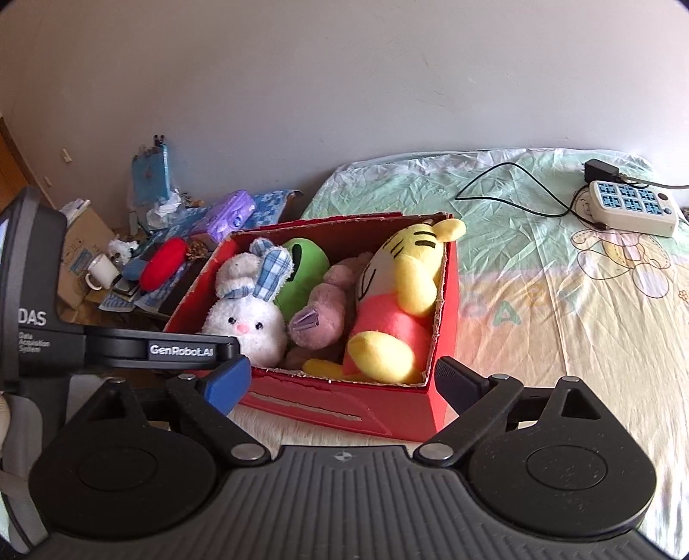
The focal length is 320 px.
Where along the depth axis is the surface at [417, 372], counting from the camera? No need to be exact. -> roughly 21 centimetres
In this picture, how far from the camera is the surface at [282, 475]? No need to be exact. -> roughly 5 centimetres
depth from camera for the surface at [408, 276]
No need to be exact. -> roughly 24 centimetres
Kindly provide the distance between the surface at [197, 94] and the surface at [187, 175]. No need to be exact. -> roughly 33 centimetres
